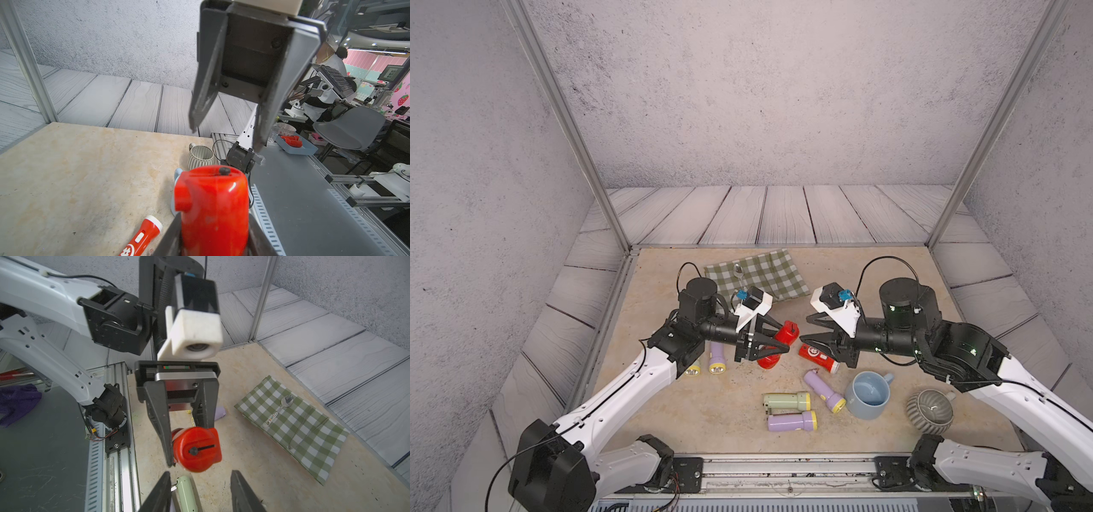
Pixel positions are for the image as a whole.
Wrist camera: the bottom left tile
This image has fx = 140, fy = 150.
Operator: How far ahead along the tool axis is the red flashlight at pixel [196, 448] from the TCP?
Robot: The red flashlight at pixel [196, 448] is 0.022 m ahead.
